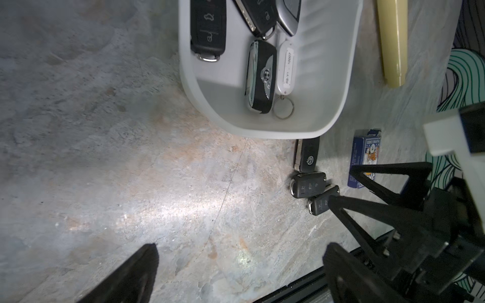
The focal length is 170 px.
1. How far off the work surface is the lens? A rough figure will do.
169 mm
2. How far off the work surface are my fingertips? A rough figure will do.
97 mm
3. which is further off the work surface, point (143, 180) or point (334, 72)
point (334, 72)
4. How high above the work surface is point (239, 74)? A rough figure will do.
0 mm
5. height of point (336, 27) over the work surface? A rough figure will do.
48 mm
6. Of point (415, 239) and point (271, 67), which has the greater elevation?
point (415, 239)
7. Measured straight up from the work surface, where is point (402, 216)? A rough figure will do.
117 mm
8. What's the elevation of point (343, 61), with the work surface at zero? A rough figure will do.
60 mm
